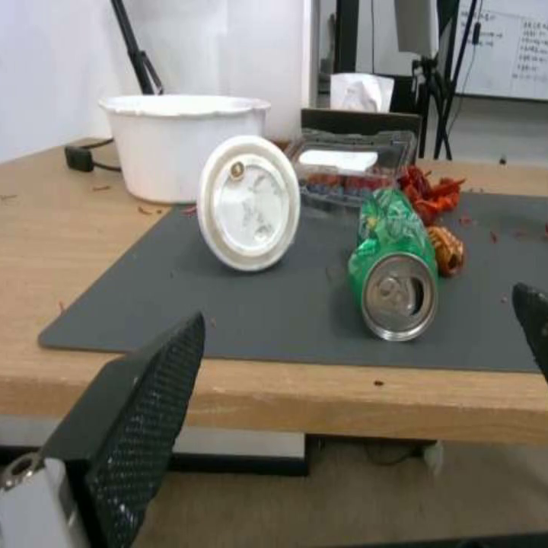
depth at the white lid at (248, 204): 32 cm.
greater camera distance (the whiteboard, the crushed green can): The whiteboard.
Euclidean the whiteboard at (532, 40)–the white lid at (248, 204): 264 cm.
